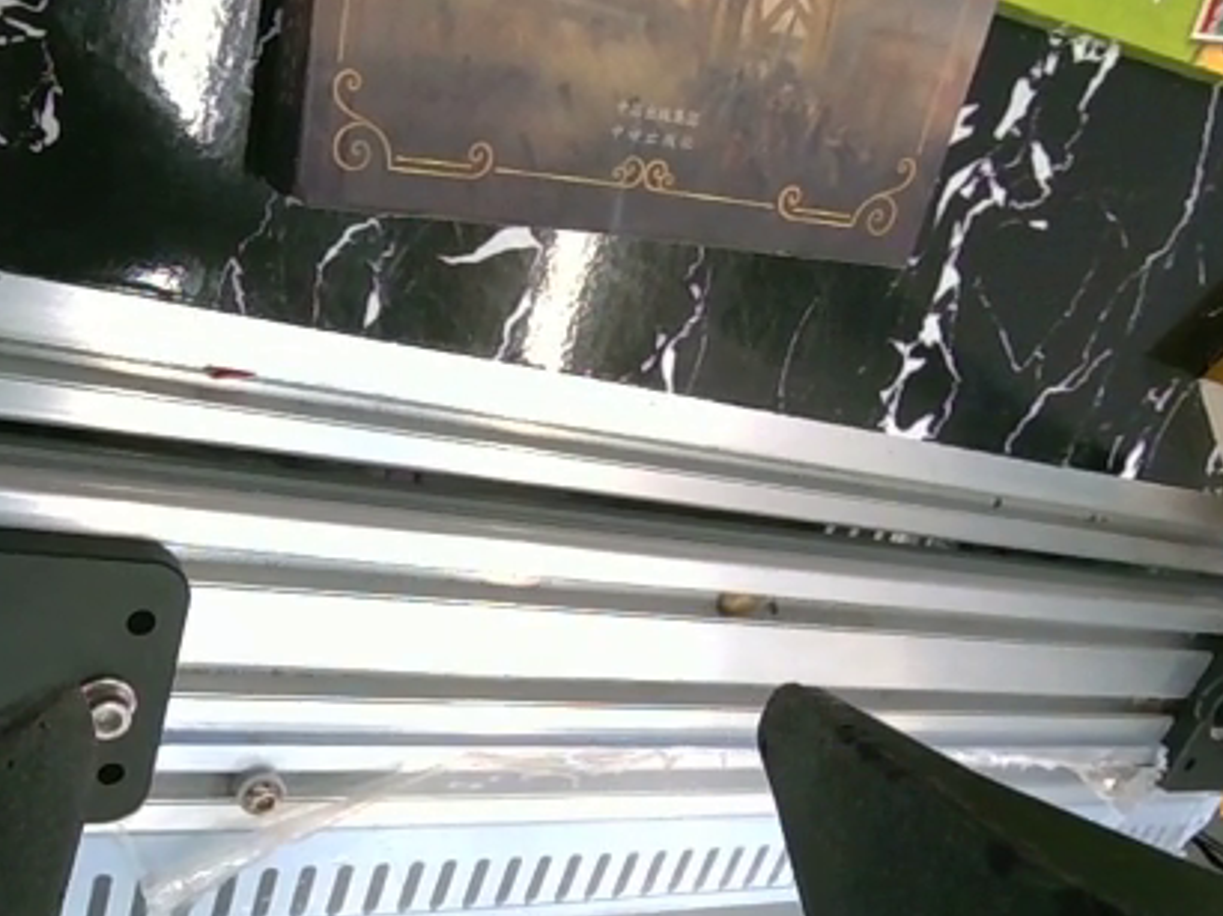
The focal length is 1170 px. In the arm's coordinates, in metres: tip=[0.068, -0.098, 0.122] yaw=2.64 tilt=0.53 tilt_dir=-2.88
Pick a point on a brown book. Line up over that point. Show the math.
Brown book: pixel (699, 43)
Going straight down, the gripper lands at: (212, 387)
Error right in the image ≈ 0.093 m
Error up in the image ≈ 0.070 m
Image right, in the arm's axes = (cos(yaw), sin(yaw)) = (cos(2.64), sin(2.64)) = (-0.877, 0.481)
Image up, in the arm's axes = (-sin(yaw), cos(yaw)) = (-0.481, -0.877)
Move = error right * image right + error up * image up = 0.093 * (-0.877, 0.481) + 0.070 * (-0.481, -0.877) = (-0.115, -0.017) m
New position = tip + move = (0.068, -0.098) + (-0.115, -0.017) = (-0.047, -0.115) m
Distance to move = sqrt((-0.115)^2 + (-0.017)^2) = 0.116 m
Lined up to begin with (within 0.02 m)? 0.116 >= 0.02, so no
